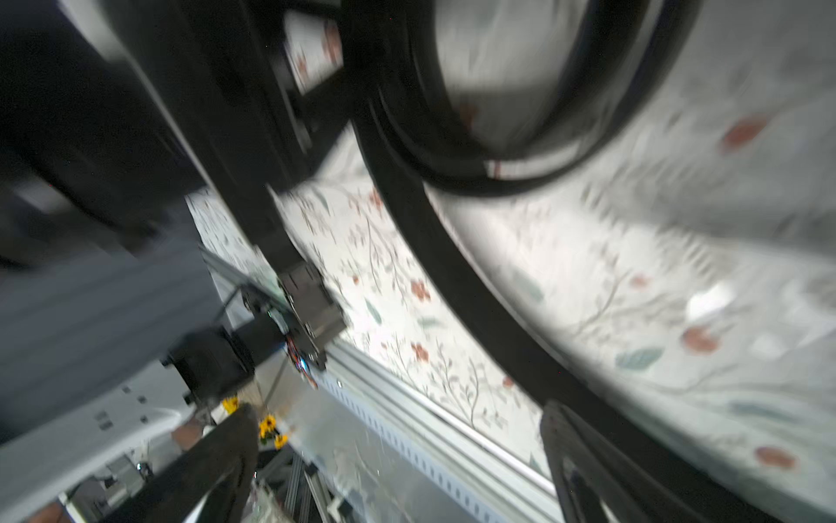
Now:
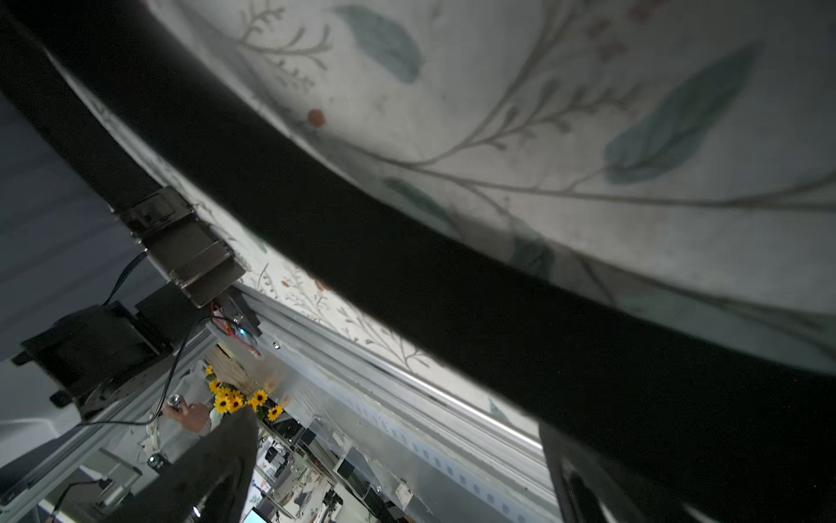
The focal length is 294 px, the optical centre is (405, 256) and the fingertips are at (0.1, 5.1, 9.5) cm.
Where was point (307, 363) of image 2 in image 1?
[365, 402]
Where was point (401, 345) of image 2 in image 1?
[473, 406]
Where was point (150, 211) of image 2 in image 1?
[298, 277]
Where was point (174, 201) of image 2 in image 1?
[312, 271]
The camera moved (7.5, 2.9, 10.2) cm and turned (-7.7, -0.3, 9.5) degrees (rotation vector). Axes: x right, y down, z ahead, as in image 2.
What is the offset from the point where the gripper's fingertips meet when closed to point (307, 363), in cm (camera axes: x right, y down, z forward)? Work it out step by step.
Match in image 1: (365, 402)
Lens distortion: small
With the camera's turn undone = (365, 402) rotated by (7.7, 0.3, -9.5) degrees = (389, 360)
Shift in x = 389 - 307 = 82 px
Pixels from centre = 389 - 405 = -16 px
Depth = (focal length * move right - pixels from centre * move ahead) / shift = (294 * 7.5 - (-16) * 10.2) / 82 = (2205 - (-163.2)) / 82 = 2368.2 / 82 = 28.9 cm
Right of the camera ≈ -9.6 cm
Down from the camera ≈ 9.8 cm
From the fingertips = (right, down, depth) - fingertips = (-9.6, 9.8, 28.9) - (0.1, 5.1, 9.5) = (-9.7, 4.7, 19.4) cm
Would closing now pinch that exact spot? no
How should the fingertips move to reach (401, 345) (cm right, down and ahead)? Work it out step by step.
Match in image 1: (473, 406)
Lens distortion: small
With the camera's turn undone = (473, 406) rotated by (7.7, 0.3, -9.5) degrees = (490, 347)
Shift in x = 490 - 401 = 89 px
Pixels from centre = 490 - 405 = 85 px
Depth = (focal length * move right - pixels from centre * move ahead) / shift = (294 * 7.5 - 85 * 10.2) / 89 = (2205 - 867) / 89 = 1338 / 89 = 15.0 cm
Right of the camera ≈ -0.2 cm
Down from the camera ≈ 4.2 cm
From the fingertips = (right, down, depth) - fingertips = (-0.2, 4.2, 15.0) - (0.1, 5.1, 9.5) = (-0.3, -0.9, 5.5) cm
Would closing now pinch that exact spot? no
